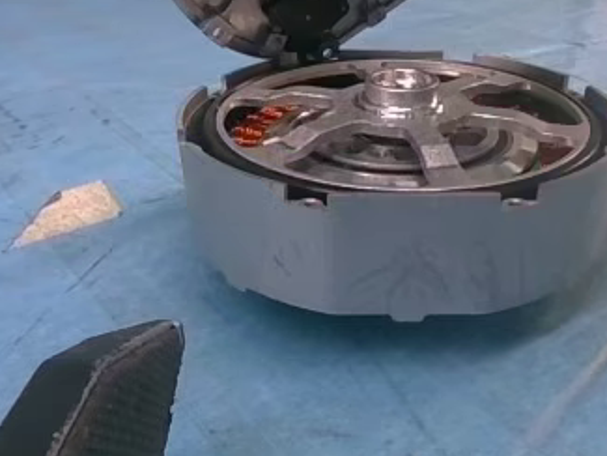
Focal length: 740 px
Compared with the motor housing at pixel (398,195), the spoked rotor at pixel (408,129) is farther from the lens by 22 mm.
In this image, the depth of point (301,275) is roughly 127 mm.
Seen from the camera, point (454,142) lies at a depth of 141 mm.
